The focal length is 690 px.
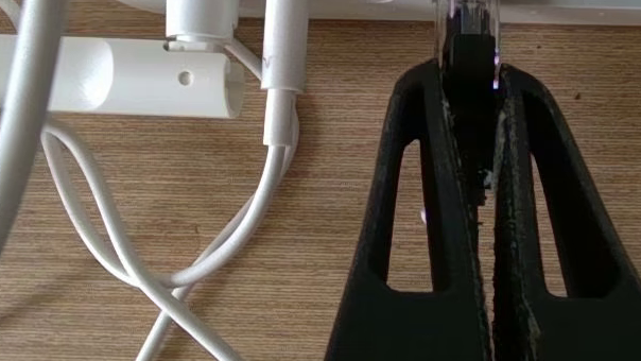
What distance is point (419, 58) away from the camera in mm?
148

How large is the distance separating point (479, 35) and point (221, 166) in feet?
0.216

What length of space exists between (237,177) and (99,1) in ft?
0.172

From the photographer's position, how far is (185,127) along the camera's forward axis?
0.156 m

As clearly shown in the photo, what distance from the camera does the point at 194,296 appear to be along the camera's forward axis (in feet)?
0.512

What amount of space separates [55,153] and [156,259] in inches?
1.25

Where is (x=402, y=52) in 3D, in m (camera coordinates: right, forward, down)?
(0.018, 0.149, -0.028)

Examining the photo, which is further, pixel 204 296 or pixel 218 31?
pixel 204 296

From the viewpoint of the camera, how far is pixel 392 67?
0.489 feet

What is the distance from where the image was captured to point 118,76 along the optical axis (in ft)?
0.437

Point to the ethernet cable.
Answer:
[464, 28]

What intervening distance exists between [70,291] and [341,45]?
0.080 metres

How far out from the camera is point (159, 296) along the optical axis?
5.90 inches

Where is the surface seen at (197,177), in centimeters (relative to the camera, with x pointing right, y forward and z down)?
(-2.6, 15.6, -0.1)

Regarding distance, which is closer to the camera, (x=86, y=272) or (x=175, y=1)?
(x=175, y=1)

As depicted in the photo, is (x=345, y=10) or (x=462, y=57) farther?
(x=345, y=10)

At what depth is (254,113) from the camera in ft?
0.506

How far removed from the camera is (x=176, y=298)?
151 mm
